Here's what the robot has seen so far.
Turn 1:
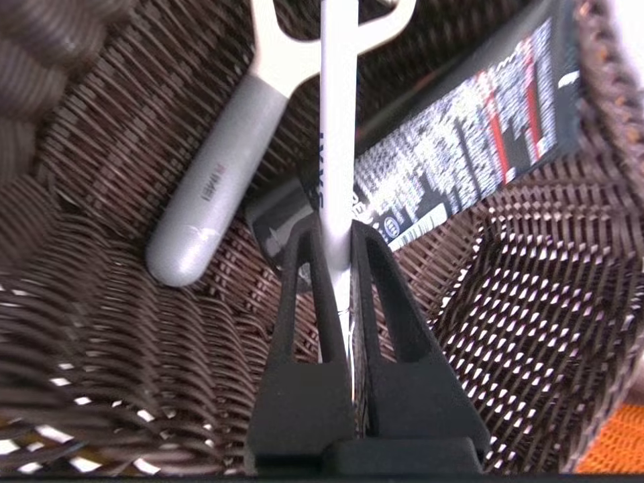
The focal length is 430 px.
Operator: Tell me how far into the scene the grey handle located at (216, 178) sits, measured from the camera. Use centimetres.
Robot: 16.2
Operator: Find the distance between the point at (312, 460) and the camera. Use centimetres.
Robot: 6.8
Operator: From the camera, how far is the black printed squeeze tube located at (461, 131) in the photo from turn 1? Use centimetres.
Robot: 16.3
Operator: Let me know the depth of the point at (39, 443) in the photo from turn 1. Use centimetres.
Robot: 8.4
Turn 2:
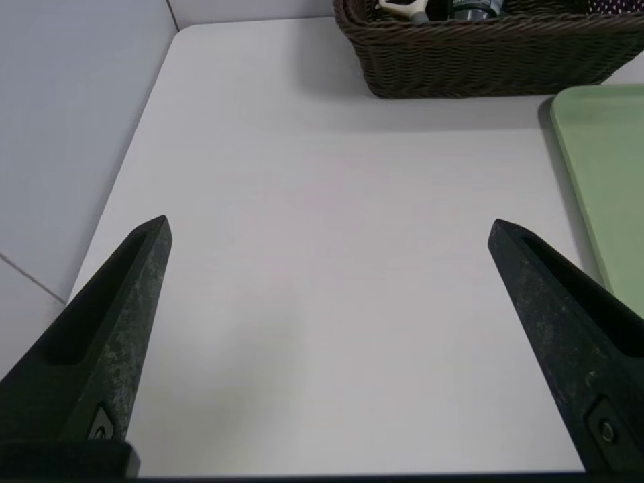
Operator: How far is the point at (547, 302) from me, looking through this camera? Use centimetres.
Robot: 9.8
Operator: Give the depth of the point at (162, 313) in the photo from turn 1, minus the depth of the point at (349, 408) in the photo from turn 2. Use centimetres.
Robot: -14.0
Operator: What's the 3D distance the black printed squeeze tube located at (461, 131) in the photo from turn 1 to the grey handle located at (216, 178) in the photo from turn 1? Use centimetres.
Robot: 9.3
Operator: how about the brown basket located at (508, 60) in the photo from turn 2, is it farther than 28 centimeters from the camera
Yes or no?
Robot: yes
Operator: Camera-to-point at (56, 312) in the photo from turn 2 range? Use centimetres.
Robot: 34.5
